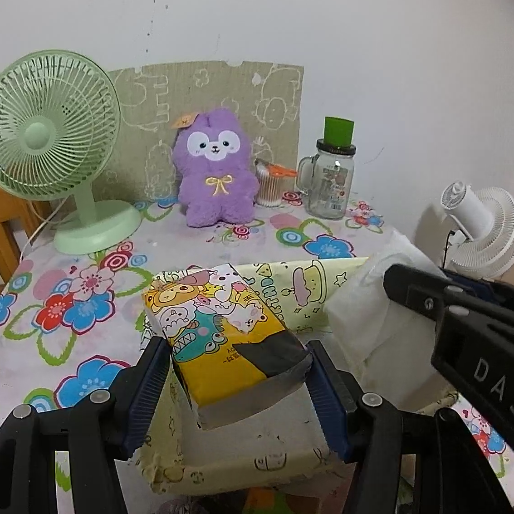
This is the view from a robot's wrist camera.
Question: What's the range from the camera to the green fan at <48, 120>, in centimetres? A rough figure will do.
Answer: 24 cm or so.

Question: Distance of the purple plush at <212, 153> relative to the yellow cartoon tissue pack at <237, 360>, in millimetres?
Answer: About 405 mm.

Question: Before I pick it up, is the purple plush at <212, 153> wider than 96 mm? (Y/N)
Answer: Y.

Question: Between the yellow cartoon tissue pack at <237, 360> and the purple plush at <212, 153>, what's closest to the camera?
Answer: The yellow cartoon tissue pack is in front.

